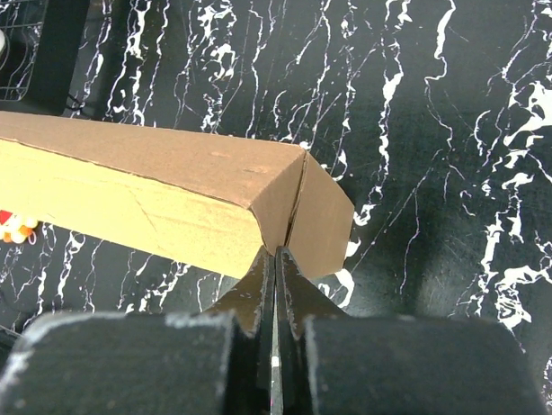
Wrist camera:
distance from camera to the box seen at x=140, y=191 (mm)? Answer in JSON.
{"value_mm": 166}
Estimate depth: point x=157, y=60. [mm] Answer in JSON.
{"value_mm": 426}
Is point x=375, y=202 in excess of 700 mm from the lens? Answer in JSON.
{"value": false}
